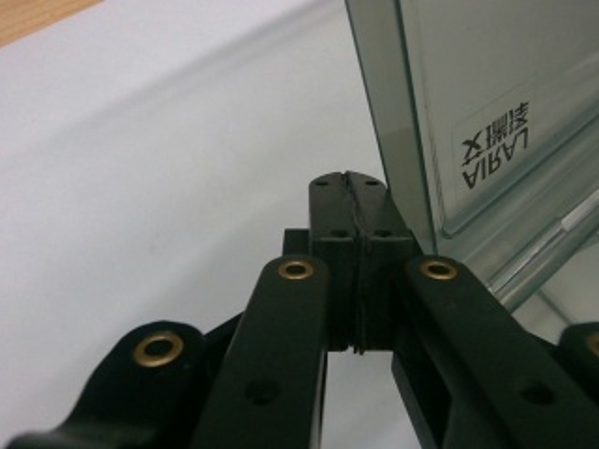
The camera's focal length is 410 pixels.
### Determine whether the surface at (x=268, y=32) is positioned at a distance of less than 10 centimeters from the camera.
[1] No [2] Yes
1

